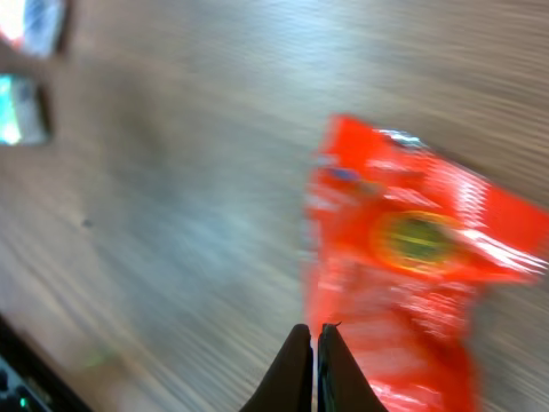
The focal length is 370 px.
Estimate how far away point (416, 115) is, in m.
0.173
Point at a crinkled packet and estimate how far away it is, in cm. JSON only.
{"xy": [1, 103], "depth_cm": 30.0}
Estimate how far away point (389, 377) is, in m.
0.180
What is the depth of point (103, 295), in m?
0.333
